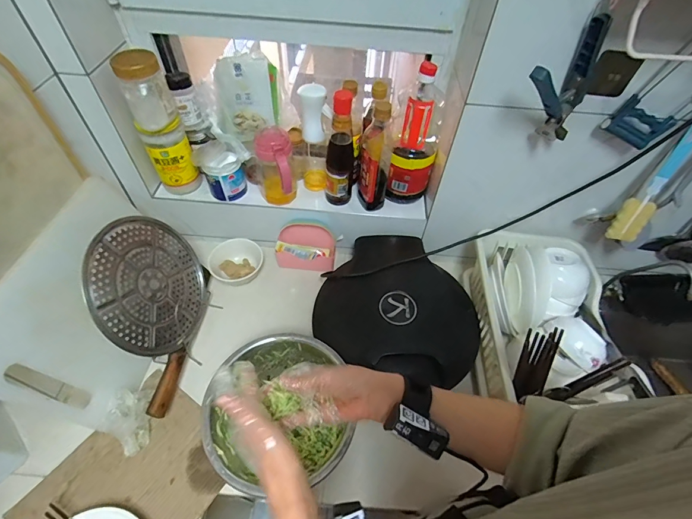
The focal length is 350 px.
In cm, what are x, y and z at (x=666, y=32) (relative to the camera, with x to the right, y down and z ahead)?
(44.2, -31.2, 48.8)

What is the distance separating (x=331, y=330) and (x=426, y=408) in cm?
31.3

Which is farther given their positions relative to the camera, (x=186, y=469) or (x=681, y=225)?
(x=681, y=225)

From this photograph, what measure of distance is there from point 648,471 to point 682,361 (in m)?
0.99

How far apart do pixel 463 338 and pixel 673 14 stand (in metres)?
0.55

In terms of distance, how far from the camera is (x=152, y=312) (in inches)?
25.77

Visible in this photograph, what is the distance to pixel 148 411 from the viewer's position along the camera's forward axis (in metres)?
0.62

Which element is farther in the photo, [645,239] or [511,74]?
[645,239]

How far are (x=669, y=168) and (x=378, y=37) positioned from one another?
0.58 m

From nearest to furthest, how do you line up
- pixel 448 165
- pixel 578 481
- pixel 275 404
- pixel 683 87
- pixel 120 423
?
1. pixel 578 481
2. pixel 275 404
3. pixel 683 87
4. pixel 120 423
5. pixel 448 165

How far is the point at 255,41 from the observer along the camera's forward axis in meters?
0.69

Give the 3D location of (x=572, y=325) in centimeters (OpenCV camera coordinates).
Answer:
(43.1, 12.5, 67.3)

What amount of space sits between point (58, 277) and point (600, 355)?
954 mm

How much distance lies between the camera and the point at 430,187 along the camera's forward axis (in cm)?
82.0

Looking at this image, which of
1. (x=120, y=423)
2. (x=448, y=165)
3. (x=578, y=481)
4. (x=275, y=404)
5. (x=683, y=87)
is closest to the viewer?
(x=578, y=481)

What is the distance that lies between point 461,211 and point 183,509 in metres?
0.79

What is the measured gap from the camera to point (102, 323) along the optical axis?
1.859 ft

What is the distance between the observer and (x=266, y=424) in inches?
14.02

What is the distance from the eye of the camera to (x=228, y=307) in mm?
827

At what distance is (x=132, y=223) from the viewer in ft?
2.17

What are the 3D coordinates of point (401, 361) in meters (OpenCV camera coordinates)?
(0.101, 0.183, 0.634)

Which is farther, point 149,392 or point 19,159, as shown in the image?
point 149,392

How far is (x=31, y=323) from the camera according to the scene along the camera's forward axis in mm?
550
